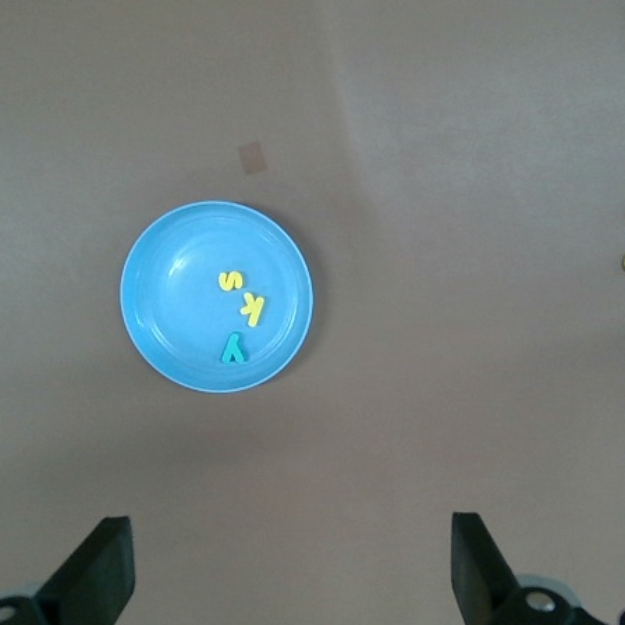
The image puts the blue plate at pixel <183, 297> at a depth of 22.5 in.
Relative to the end effector, the blue plate at pixel <183, 297> falls on the left.
In the wrist camera image, the vertical offset of the blue plate at pixel <183, 297> from the gripper's pointing line is 2.0 in up.
